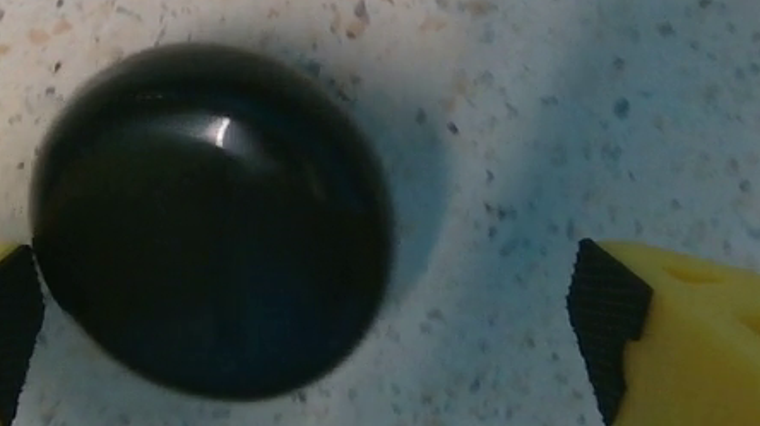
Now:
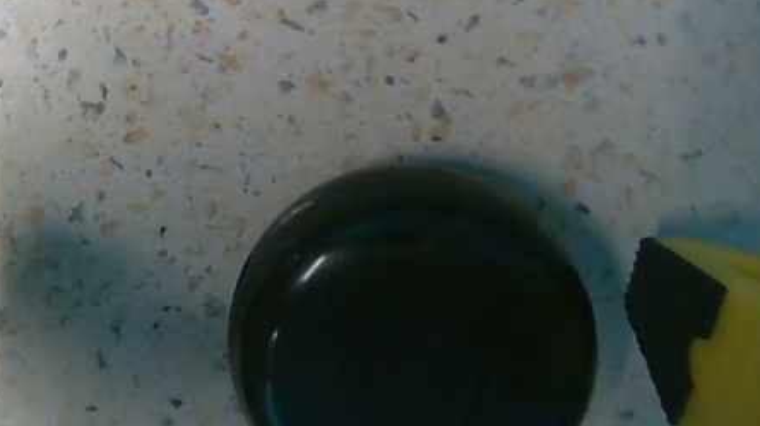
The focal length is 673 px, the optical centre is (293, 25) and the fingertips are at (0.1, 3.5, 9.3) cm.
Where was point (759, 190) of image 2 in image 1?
[585, 140]
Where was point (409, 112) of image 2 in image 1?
[335, 3]
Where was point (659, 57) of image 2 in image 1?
[549, 9]
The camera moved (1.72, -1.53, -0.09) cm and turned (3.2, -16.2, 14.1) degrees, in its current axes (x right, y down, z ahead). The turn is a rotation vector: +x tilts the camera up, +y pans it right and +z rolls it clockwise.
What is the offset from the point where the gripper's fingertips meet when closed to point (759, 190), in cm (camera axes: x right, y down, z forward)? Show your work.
Match in image 1: (585, 140)
Lens distortion: small
Without the rotation = (585, 140) rotated by (-3.2, 16.2, -14.1) degrees = (884, 89)
Shift in x = 884 - 759 = 125 px
Pixels from centre = 884 - 293 = 591 px
Depth = (focal length × move right - pixels from centre × move ahead) / shift = (673 × 1.72 - 591 × (-0.09)) / 125 = (1157.56 - (-53.19)) / 125 = 1210.75 / 125 = 9.7 cm
Right of the camera = (x - centre x) × depth / focal length = (759 - 293) × 9.7 / 673 = 6.7 cm
Down from the camera = (y - centre y) × depth / focal length = (190 - 25) × 9.7 / 673 = 2.4 cm
Offset = (right, down, depth) - fingertips = (6.7, 2.4, 9.7) - (0.1, 3.5, 9.3) = (6.6, -1.1, 0.4) cm
Between the fingers? no
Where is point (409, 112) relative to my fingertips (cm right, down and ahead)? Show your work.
Match in image 1: (335, 3)
Lens distortion: small
Without the rotation = (335, 3) rotated by (-3.2, 16.2, -14.1) degrees = (530, 6)
Shift in x = 530 - 409 = 121 px
Pixels from centre = 530 - 293 = 237 px
Depth = (focal length × move right - pixels from centre × move ahead) / shift = (673 × 1.72 - 237 × (-0.09)) / 121 = (1157.56 - (-21.33)) / 121 = 1178.89 / 121 = 9.7 cm
Right of the camera = (x - centre x) × depth / focal length = (409 - 293) × 9.7 / 673 = 1.7 cm
Down from the camera = (y - centre y) × depth / focal length = (112 - 25) × 9.7 / 673 = 1.3 cm
Offset = (right, down, depth) - fingertips = (1.7, 1.3, 9.7) - (0.1, 3.5, 9.3) = (1.6, -2.2, 0.4) cm
Between the fingers? maybe
